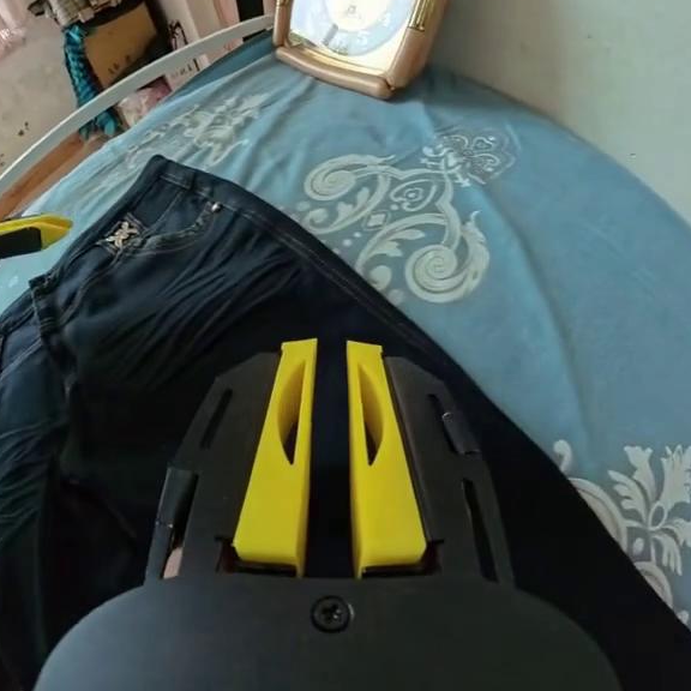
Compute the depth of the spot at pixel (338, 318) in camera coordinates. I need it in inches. It's about 10.3 in away.
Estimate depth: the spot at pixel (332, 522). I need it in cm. Its depth is about 19.9 cm.
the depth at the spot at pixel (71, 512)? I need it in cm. Looks like 19.7 cm.
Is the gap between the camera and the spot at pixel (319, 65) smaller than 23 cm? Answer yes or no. no
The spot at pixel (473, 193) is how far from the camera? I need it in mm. About 309 mm from the camera.
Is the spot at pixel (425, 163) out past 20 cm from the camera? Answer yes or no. yes
